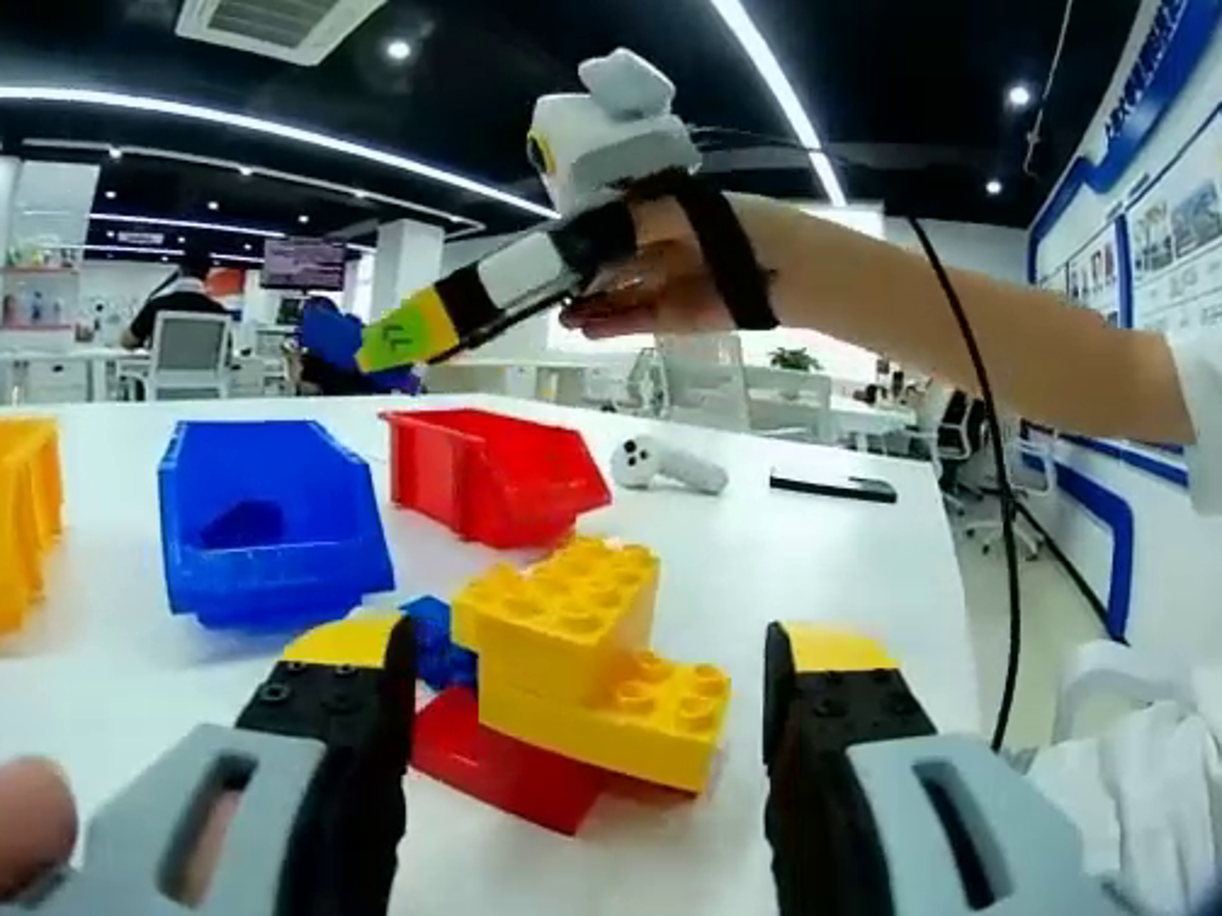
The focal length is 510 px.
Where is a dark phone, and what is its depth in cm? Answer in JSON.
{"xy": [858, 487], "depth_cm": 55.6}
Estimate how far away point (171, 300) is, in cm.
198.6
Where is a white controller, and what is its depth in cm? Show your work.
Location: (642, 458)
Opposite edges: (611, 459), (720, 468)
Size in the image = sqrt((720 - 611)**2 + (468 - 459)**2) = 109 px
Actual size ~ 12.1 cm
Depth = focal length * actual size / size in the image = 510 * 12.1 / 109 = 56.6 cm
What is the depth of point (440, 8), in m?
2.137
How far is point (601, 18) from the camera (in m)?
2.257
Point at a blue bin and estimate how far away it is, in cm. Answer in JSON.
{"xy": [270, 518], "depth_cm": 30.7}
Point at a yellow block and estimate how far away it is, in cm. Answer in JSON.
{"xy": [652, 730], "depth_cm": 10.0}
